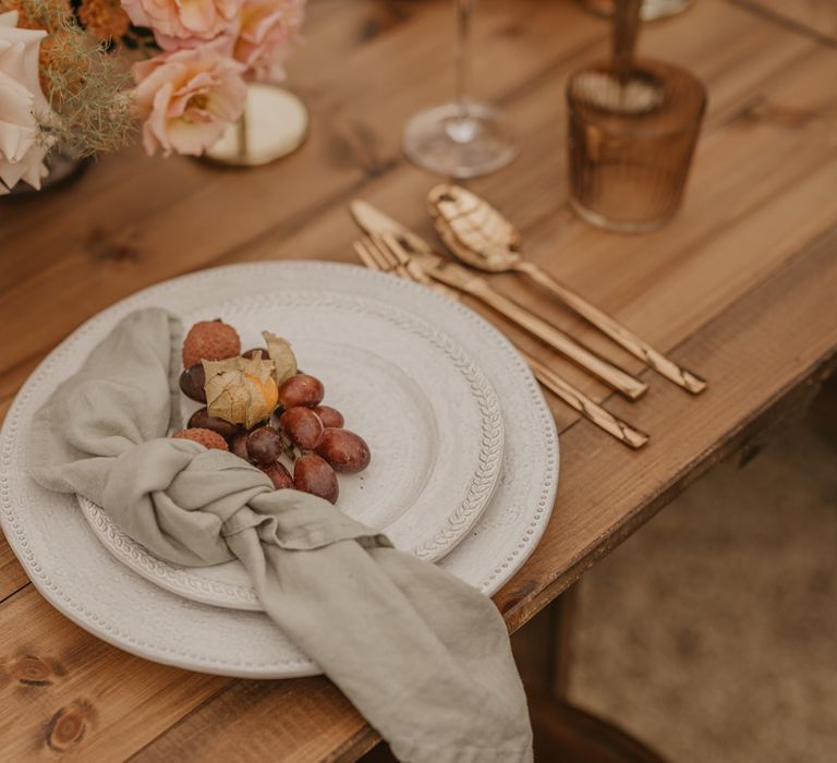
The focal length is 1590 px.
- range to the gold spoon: 91.8cm.
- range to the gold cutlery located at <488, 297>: 89.4cm.
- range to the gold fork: 85.0cm.
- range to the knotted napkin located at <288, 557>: 72.0cm.
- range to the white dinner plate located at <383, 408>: 81.0cm.
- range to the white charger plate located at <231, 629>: 72.1cm.
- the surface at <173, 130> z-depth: 88.4cm.
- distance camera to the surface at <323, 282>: 87.9cm.
